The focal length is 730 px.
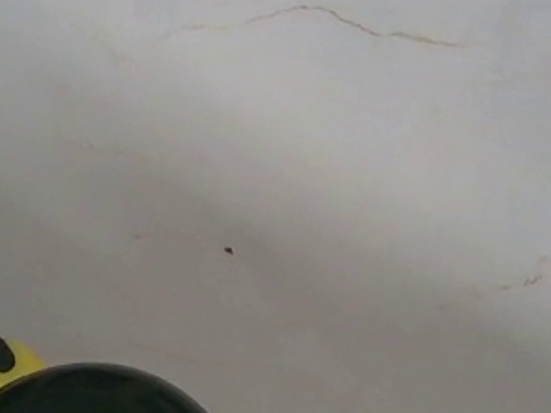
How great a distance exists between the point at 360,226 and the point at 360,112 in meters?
0.052

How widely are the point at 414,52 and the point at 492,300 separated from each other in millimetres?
112

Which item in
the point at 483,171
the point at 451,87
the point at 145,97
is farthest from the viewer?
the point at 145,97

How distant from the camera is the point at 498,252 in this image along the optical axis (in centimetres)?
25.3

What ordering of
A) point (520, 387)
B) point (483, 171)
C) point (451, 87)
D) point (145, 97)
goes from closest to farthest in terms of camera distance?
point (520, 387) → point (483, 171) → point (451, 87) → point (145, 97)

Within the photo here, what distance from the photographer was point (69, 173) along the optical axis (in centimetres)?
30.2

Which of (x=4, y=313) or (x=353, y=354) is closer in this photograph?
(x=353, y=354)

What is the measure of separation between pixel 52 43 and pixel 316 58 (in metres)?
0.128

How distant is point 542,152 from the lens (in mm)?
271

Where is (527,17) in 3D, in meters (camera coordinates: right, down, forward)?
(0.101, -0.076, 0.304)

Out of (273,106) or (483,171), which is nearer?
(483,171)

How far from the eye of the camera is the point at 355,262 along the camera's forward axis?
0.260 m

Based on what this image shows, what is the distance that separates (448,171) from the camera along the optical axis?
27.3cm

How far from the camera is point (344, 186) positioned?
0.908ft

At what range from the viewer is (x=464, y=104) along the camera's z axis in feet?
0.942

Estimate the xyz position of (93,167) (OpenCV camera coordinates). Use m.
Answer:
(-0.076, -0.016, 0.301)

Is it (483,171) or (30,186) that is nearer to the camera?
(483,171)

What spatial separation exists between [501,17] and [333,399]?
0.568 feet

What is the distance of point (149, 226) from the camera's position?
281mm

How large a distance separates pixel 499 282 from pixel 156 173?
0.138 m

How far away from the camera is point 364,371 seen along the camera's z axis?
0.783ft

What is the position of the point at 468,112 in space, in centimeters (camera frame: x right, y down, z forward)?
(7.3, -3.6, 28.5)
